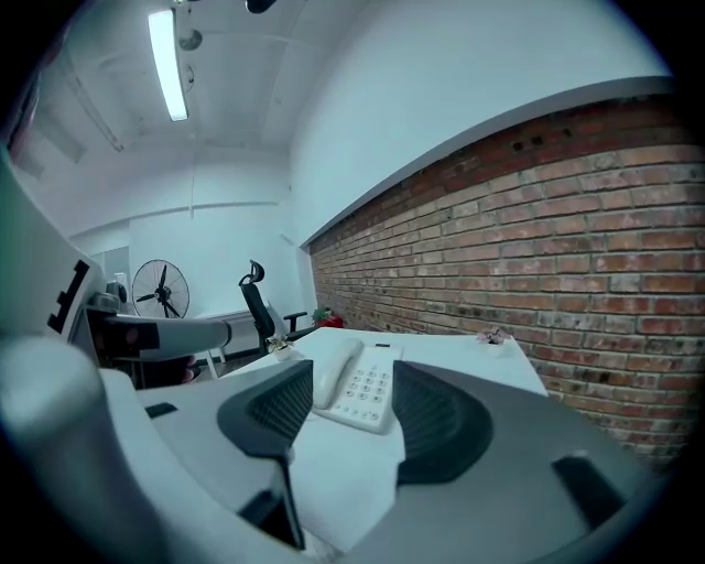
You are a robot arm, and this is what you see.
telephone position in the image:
column 358, row 390
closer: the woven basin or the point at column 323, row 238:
Not in this picture.
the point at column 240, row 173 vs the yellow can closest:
Not in this picture.
